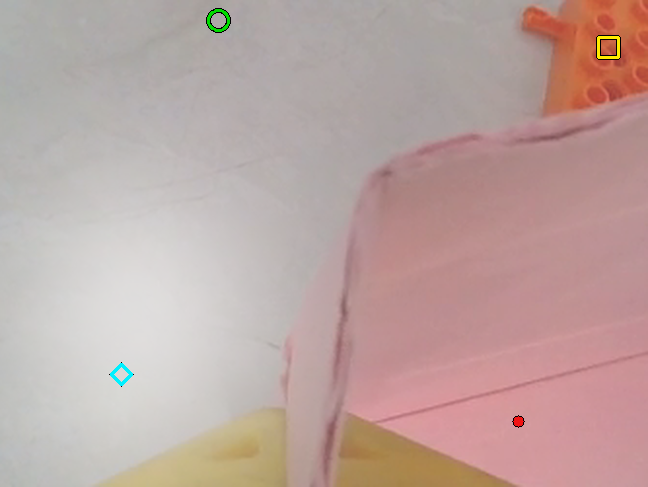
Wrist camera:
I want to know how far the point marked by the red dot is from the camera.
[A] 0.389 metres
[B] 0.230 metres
B
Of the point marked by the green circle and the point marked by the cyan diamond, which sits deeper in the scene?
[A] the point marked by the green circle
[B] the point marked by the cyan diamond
A
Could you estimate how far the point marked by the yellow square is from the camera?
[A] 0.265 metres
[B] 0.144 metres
A
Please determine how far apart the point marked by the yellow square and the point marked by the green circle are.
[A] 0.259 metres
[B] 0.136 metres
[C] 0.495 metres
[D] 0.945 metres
B
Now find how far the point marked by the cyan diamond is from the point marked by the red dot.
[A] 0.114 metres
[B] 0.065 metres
A
